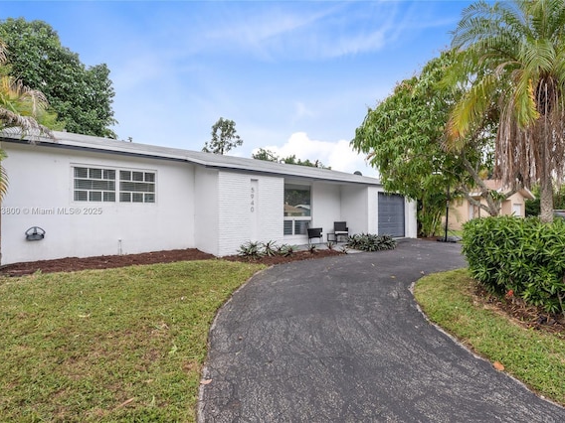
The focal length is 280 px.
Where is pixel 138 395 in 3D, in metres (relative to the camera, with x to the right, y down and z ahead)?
(-1.37, 1.77, 2.77)

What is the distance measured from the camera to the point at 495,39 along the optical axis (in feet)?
16.7

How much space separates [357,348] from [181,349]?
2.28 meters

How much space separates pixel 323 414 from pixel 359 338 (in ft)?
5.36

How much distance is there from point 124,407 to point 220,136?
36.7 meters

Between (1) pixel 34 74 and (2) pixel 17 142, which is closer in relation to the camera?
(2) pixel 17 142

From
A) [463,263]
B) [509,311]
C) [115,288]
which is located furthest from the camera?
[463,263]

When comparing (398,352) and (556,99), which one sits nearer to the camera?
(398,352)

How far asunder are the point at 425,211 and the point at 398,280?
36.4ft

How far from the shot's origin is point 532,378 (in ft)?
9.51

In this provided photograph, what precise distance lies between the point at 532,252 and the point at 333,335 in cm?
331

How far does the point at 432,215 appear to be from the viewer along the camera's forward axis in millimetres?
16197

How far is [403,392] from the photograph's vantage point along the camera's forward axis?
2771 millimetres

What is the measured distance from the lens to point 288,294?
5.83 metres

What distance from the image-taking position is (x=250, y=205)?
9.99 m

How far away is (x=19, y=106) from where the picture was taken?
256 inches

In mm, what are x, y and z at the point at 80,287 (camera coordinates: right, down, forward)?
(-4032, 1524, 5832)

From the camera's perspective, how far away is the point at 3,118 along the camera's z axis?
20.1ft

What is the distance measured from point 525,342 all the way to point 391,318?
1.72 meters

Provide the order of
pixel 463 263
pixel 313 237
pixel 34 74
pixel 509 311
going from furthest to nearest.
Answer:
pixel 34 74 → pixel 313 237 → pixel 463 263 → pixel 509 311

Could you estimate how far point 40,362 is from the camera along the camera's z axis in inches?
131

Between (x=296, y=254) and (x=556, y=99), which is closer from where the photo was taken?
(x=556, y=99)

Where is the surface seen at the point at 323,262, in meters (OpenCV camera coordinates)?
(1.33, 1.62, 8.91)
